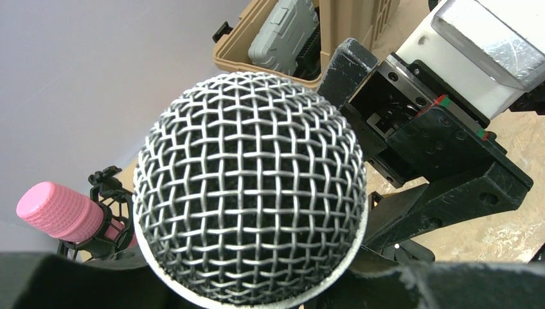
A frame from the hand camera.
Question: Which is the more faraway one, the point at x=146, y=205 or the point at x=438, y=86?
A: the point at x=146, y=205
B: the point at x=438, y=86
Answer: B: the point at x=438, y=86

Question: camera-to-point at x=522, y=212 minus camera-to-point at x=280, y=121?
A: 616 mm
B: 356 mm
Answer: B: 356 mm

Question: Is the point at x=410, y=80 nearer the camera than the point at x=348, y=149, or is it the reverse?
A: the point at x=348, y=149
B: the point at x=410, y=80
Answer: A: the point at x=348, y=149

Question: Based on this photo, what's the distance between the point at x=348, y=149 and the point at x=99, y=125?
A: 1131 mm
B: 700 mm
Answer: B: 700 mm

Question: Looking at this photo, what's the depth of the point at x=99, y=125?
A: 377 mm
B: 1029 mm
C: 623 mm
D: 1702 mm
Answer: C: 623 mm

